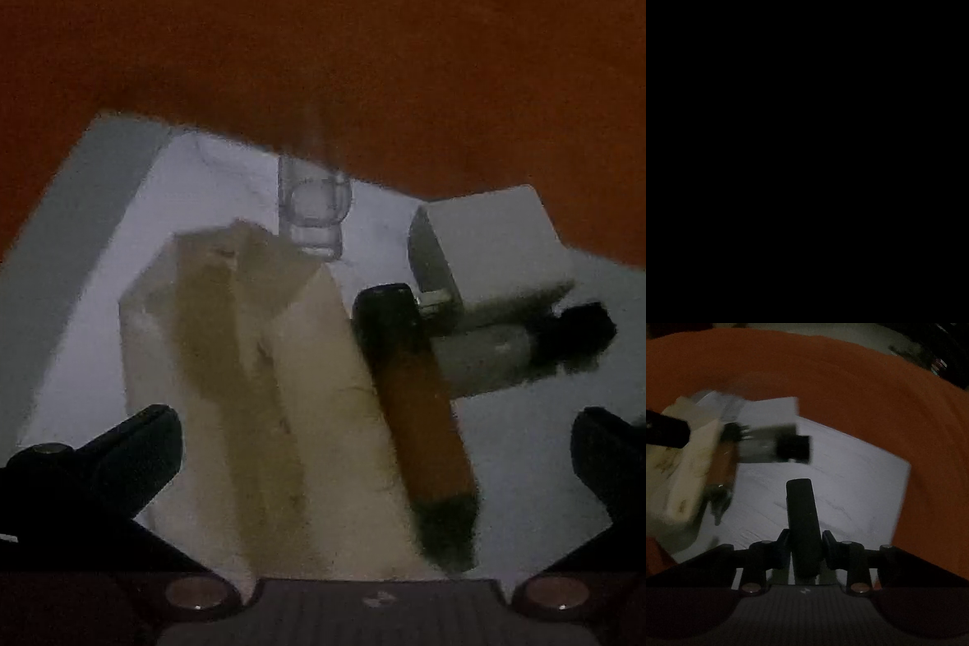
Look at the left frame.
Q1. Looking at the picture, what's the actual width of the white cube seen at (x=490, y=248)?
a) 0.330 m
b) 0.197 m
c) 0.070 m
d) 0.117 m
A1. c) 0.070 m

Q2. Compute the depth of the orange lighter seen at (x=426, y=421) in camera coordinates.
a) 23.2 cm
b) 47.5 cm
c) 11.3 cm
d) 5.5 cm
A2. a) 23.2 cm

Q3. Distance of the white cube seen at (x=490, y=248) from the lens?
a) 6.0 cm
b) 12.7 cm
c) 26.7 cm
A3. c) 26.7 cm

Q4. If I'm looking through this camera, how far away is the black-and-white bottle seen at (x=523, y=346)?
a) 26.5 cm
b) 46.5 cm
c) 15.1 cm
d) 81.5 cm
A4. a) 26.5 cm

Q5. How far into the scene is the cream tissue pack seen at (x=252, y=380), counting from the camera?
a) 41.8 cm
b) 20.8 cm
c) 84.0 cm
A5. b) 20.8 cm

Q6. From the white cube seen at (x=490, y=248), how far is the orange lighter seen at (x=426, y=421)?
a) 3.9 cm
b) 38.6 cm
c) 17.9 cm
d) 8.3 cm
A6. d) 8.3 cm

